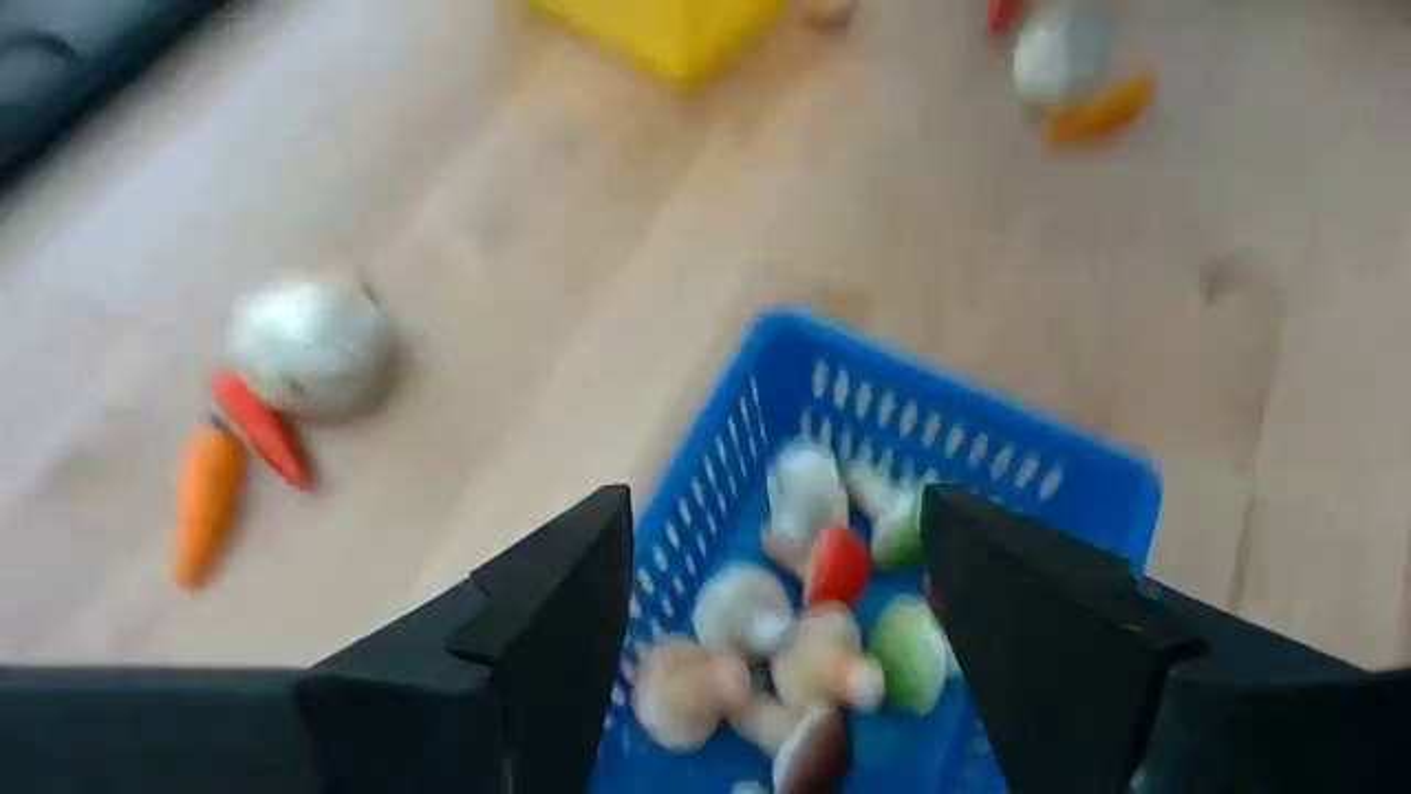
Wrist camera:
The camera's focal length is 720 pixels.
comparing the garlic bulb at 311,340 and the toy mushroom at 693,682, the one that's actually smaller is the toy mushroom.
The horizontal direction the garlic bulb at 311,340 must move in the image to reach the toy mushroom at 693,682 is right.
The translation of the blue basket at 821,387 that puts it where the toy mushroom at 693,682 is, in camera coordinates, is 4 centimetres to the left, 8 centimetres down and 2 centimetres back.
